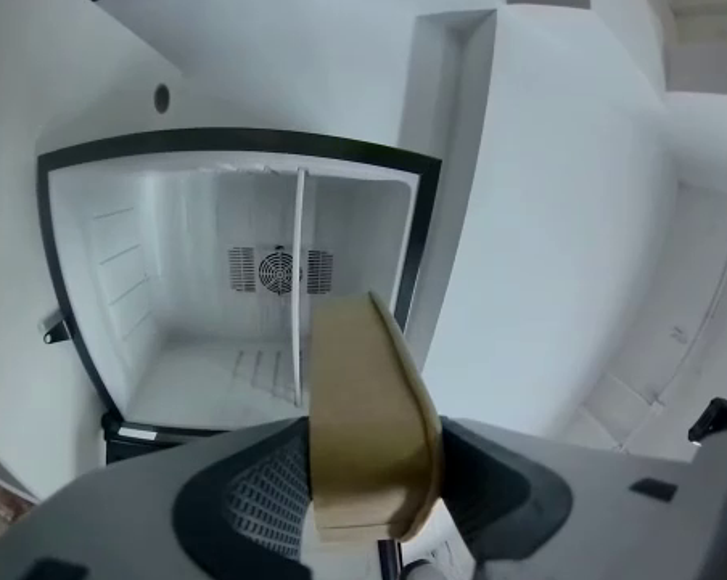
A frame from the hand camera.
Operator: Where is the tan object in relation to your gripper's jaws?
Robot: The tan object is between the two jaws of the gripper.
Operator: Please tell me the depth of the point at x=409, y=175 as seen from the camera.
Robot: roughly 239 mm
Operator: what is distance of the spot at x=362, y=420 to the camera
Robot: roughly 83 mm
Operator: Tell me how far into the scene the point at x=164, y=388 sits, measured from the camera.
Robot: roughly 352 mm
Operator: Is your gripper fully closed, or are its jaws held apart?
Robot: Held apart, around an object
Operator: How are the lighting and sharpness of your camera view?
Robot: The scene is lit well enough to see clearly, with a cool tint and some softness and wide-angle distortion.
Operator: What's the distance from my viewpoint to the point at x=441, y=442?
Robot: roughly 74 mm
